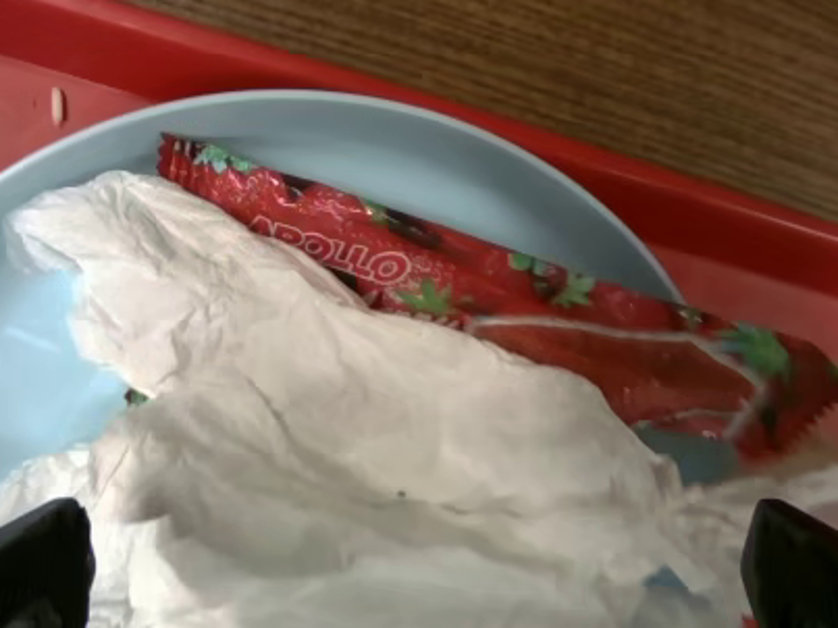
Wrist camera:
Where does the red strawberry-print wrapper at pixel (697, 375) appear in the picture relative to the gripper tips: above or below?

Above

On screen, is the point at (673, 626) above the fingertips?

No

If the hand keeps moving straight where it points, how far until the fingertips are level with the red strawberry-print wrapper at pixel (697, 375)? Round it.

5 centimeters

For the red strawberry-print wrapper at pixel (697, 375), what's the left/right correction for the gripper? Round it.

Right: 6 centimeters

